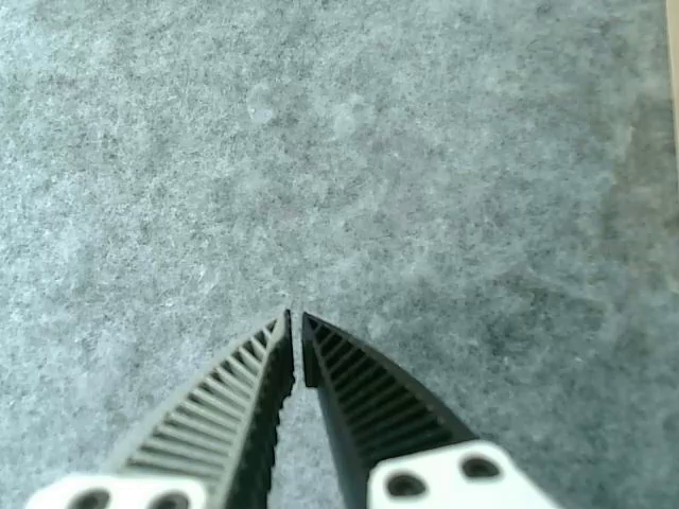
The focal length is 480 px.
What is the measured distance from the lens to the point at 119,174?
18.2 centimetres

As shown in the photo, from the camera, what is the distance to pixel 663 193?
5.52 inches

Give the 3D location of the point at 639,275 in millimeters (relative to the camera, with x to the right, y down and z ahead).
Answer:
(86, 5, 138)

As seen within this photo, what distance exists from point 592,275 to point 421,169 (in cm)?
6.0

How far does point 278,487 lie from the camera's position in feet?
0.489

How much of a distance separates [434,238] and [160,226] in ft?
0.319

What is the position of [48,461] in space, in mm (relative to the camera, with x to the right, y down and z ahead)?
(-102, 72, 167)

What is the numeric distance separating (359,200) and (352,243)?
0.048 feet

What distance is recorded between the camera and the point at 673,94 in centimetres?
14.1

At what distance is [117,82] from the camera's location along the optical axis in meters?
0.190

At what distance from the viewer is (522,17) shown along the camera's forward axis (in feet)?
0.523

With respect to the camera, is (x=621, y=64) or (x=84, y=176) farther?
(x=84, y=176)

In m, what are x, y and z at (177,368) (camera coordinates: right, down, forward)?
(-0.055, 0.038, 0.163)

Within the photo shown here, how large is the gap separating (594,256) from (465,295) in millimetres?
39

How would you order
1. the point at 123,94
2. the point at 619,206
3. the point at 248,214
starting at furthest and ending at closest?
the point at 123,94 > the point at 248,214 > the point at 619,206

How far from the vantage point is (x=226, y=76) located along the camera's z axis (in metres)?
0.179

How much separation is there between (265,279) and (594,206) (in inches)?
4.13

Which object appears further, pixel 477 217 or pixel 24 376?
pixel 24 376

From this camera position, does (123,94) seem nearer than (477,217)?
No

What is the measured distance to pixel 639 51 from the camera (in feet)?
0.489

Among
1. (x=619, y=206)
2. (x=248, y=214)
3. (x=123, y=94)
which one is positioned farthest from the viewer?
(x=123, y=94)

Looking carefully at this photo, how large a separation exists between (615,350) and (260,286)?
10.9 centimetres

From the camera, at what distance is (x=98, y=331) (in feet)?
0.564
